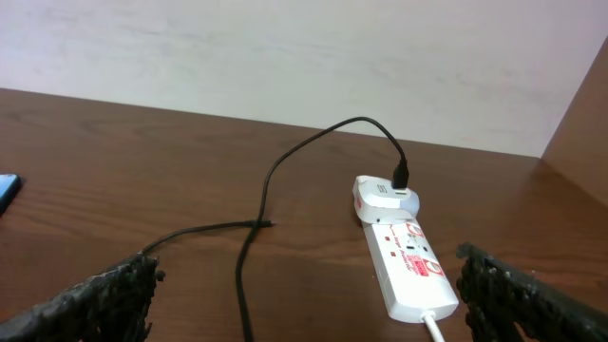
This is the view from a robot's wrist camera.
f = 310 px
Query: Measure the gap from the fingertips to the white adapter near [421, 299]. Tell me briefly.
Result: Something like 21.1 centimetres.
